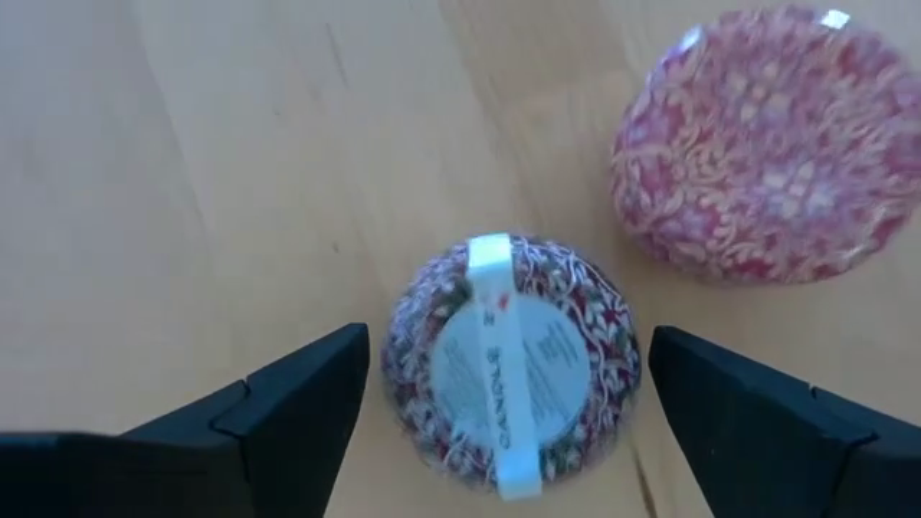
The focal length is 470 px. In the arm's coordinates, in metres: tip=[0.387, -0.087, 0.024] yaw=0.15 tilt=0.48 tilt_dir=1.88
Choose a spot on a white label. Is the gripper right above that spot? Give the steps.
White label: at (513, 359)
Spot straight below the gripper: (507, 344)
Error right in the picture: about 0.002 m
Error up in the picture: about -0.003 m
Picture right, in the arm's axes = (cos(yaw), sin(yaw)) = (cos(0.15), sin(0.15)) = (0.989, 0.149)
Picture up, in the arm's axes = (-sin(yaw), cos(yaw)) = (-0.149, 0.989)
Move = error right * picture right + error up * picture up = 0.002 * (0.989, 0.149) + (-0.003) * (-0.149, 0.989) = (0.002, -0.003) m
New position = tip + move = (0.387, -0.087) + (0.002, -0.003) = (0.389, -0.090) m
Length of the move = sqrt(0.002^2 + (-0.003)^2) = 0.004 m
Lined up (within 0.02 m)? 0.004 < 0.02, so yes
